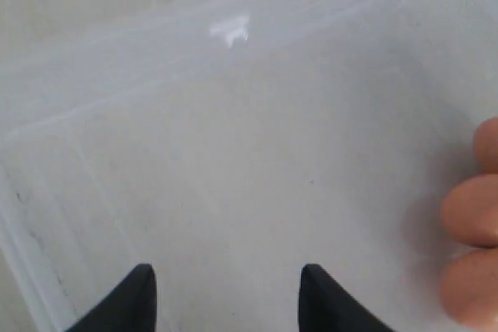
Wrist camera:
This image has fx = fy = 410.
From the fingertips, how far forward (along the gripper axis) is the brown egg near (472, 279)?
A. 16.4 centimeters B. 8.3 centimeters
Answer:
B
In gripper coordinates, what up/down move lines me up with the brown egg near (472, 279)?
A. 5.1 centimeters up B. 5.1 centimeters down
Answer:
B
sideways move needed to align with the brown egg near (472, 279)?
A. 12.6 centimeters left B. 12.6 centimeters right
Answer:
B
